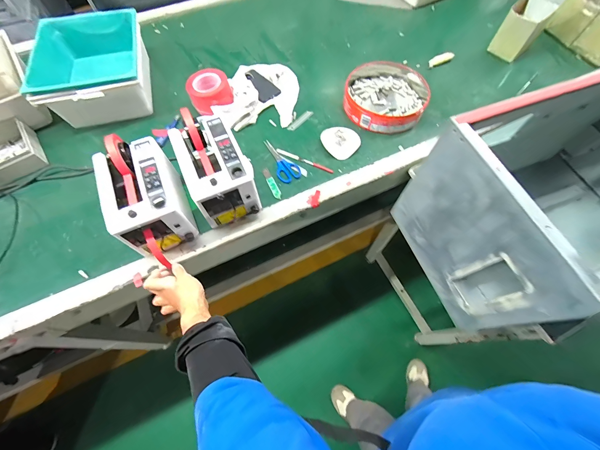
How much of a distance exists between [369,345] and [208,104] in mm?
1225

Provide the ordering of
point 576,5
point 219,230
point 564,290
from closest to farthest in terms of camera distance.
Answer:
point 564,290, point 219,230, point 576,5

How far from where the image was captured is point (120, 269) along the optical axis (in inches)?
24.28

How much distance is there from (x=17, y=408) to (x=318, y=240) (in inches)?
54.10

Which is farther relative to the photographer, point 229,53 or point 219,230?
point 229,53

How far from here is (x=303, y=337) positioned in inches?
50.97

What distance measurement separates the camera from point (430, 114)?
30.79 inches

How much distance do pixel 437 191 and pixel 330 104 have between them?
1.629 feet

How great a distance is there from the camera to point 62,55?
2.660 feet

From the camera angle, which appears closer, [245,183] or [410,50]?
[245,183]

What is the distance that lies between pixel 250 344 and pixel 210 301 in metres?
0.272

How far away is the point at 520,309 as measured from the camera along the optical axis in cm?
39.4

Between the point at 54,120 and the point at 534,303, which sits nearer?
the point at 534,303

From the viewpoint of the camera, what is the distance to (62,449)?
106.7 centimetres

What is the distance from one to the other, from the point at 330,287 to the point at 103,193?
40.91 inches

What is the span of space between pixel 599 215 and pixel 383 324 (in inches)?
34.00

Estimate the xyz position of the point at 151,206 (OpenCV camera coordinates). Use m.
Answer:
(-0.298, -0.037, 0.531)

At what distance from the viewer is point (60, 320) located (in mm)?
591

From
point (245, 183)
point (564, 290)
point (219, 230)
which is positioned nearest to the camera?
point (564, 290)

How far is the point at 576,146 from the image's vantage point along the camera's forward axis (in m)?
0.680

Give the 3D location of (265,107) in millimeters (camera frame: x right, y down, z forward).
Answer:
(-104, -356, 804)

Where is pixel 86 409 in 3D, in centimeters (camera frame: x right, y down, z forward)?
(-92.9, 80.6, 115.5)

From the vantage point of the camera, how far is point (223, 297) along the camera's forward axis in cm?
118.4
